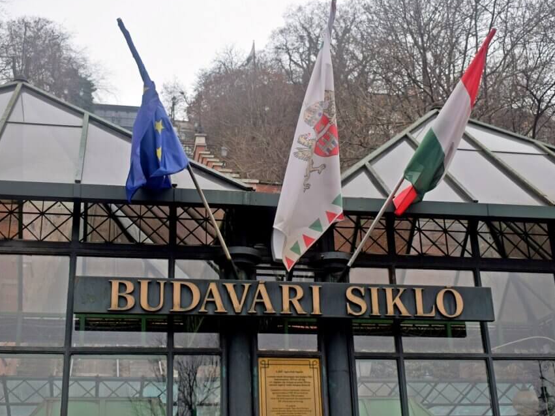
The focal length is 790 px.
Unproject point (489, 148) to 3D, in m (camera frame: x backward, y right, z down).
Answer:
(-12.60, 3.36, -0.94)

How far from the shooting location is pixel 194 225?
10706 mm

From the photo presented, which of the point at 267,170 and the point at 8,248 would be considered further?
the point at 267,170

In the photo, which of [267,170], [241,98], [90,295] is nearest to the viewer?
[90,295]

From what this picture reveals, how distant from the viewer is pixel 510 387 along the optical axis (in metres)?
10.6

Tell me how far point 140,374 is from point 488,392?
178 inches

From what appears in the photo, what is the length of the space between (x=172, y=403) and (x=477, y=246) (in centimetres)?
478

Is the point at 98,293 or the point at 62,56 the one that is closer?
the point at 98,293

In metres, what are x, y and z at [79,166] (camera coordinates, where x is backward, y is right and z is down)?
(-10.24, -2.58, -0.54)

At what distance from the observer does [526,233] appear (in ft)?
37.8

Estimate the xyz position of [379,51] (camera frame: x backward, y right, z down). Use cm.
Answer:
(-3433, 444, -677)

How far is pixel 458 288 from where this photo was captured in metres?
10.4

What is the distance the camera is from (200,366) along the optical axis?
9.98 m

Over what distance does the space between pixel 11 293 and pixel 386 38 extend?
27086mm

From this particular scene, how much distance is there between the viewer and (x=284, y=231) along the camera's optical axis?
979 centimetres

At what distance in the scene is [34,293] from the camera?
987 cm

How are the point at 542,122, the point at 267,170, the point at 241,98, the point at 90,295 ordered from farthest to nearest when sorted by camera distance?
the point at 241,98, the point at 267,170, the point at 542,122, the point at 90,295

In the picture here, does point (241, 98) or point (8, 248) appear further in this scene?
point (241, 98)

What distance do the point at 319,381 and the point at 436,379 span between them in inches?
61.8

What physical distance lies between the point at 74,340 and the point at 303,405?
9.72 feet

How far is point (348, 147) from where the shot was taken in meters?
31.3

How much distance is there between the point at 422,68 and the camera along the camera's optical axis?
32080 millimetres

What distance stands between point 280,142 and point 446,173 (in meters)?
28.4
